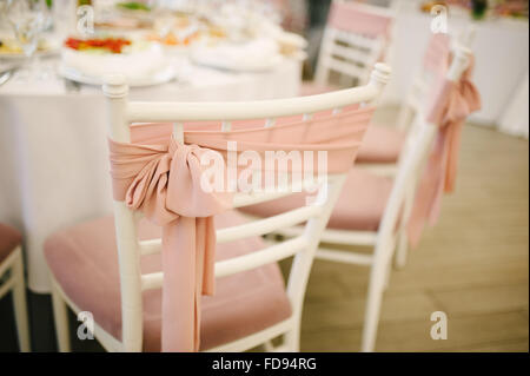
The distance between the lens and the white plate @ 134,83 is 1.31 m.
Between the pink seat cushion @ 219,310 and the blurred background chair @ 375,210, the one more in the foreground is the pink seat cushion.
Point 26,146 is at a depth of 1.26 m.
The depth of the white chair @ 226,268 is 1.10 m.
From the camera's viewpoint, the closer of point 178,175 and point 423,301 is point 178,175.
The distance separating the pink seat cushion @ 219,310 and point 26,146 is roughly 0.51 m.
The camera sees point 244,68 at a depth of 1.53 m.
